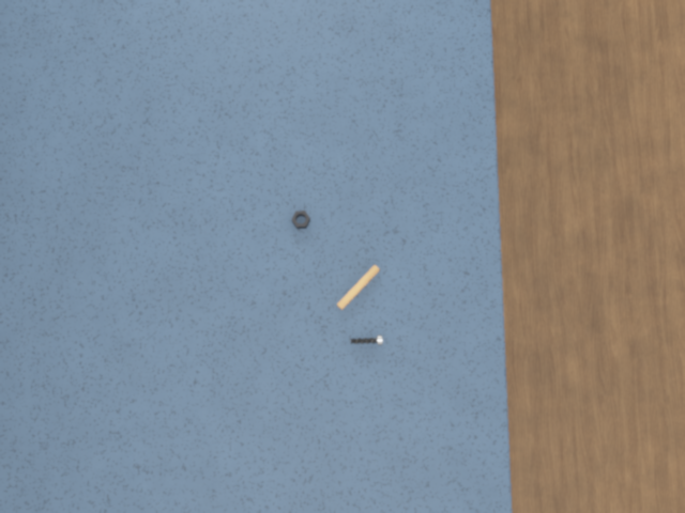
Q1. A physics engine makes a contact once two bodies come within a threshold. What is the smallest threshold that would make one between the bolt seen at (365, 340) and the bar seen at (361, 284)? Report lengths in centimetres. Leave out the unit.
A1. 3.4

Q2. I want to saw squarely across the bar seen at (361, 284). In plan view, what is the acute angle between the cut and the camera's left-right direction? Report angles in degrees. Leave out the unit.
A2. 42

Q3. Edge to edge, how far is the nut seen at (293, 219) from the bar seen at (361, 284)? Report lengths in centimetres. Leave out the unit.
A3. 9.0

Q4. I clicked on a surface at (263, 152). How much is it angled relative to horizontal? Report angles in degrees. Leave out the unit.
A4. 0

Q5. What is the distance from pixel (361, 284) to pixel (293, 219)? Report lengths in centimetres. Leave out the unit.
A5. 11.1

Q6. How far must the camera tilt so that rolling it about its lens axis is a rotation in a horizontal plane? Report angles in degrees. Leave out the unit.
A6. 14

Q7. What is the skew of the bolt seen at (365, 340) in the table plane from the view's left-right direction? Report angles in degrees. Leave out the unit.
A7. 2

